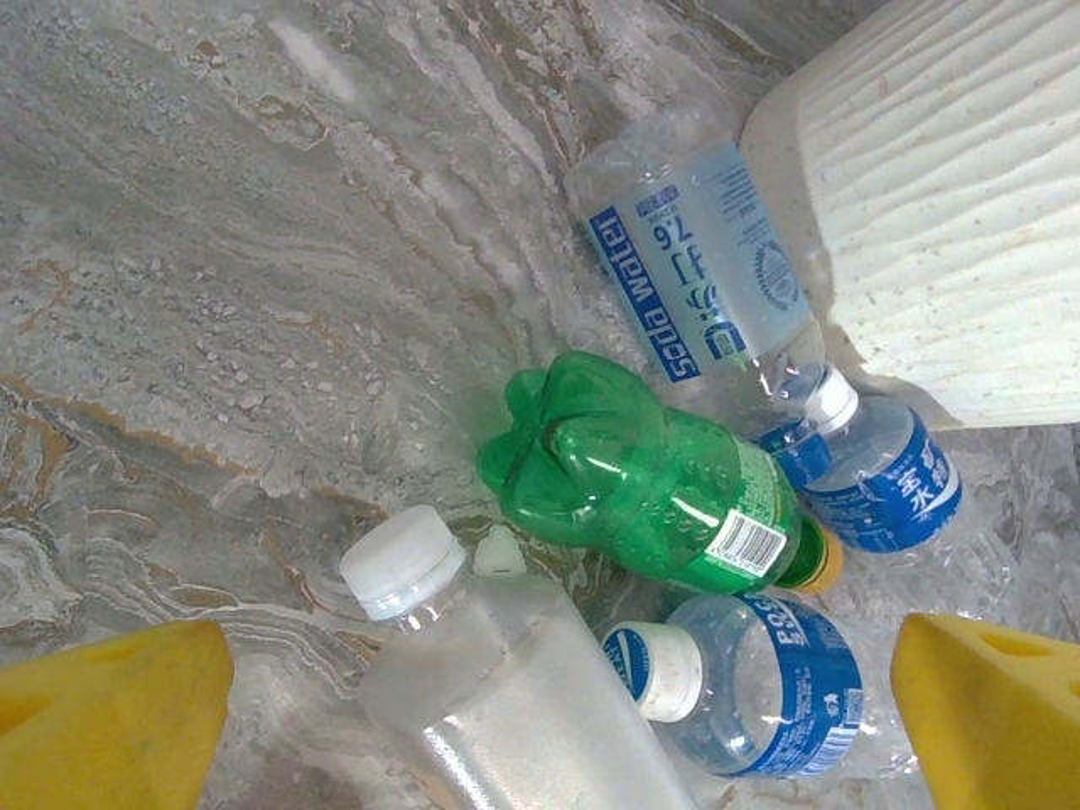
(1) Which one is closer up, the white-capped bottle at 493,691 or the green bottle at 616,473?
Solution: The white-capped bottle is nearer the lens.
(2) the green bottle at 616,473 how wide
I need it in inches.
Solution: Probably around 2.2 inches.
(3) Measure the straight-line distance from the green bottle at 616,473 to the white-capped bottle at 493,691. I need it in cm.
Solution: Estimated: 7.0 centimetres.
